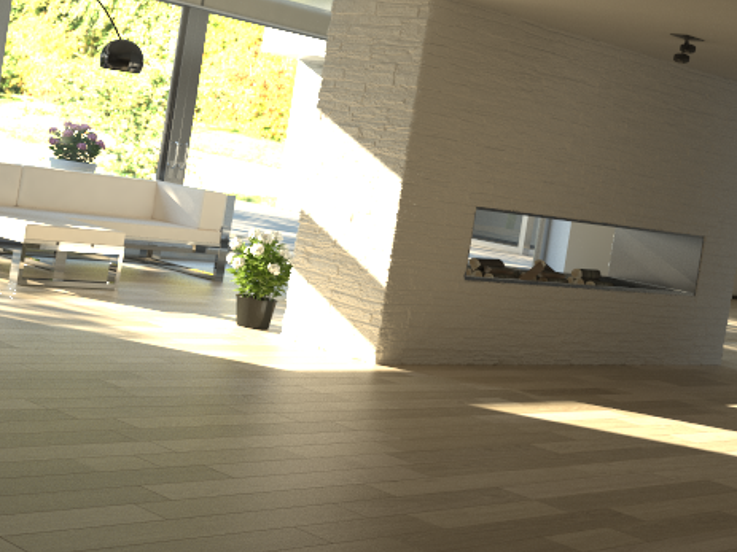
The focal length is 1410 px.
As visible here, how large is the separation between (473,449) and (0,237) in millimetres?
3925

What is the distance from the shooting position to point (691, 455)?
624cm

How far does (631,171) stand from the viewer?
29.4 feet

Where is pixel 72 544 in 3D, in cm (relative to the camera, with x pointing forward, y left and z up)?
(344, 72, -65)

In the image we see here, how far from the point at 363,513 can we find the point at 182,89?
759cm

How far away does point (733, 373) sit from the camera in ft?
32.3

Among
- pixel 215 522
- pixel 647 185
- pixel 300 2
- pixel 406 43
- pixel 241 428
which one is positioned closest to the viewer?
pixel 215 522

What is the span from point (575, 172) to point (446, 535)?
464 centimetres

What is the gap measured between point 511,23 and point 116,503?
464 centimetres

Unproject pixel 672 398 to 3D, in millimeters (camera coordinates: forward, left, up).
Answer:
(8014, -1661, -664)

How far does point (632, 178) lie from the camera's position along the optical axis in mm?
8971

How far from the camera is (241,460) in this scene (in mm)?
4666

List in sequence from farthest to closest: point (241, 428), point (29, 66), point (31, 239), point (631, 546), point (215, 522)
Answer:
1. point (29, 66)
2. point (31, 239)
3. point (241, 428)
4. point (631, 546)
5. point (215, 522)

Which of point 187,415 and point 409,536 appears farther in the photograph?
point 187,415

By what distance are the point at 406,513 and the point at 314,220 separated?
11.6 ft

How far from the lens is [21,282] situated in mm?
8233

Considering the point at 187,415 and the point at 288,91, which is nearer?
the point at 187,415

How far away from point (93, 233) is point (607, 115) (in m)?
3.21

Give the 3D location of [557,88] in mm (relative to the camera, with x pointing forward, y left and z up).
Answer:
(8209, -1089, 1087)

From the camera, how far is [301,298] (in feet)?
25.4

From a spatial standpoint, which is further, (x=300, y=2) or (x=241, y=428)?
(x=300, y=2)

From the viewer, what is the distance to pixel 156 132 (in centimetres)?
1130

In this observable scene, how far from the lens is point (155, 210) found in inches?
412
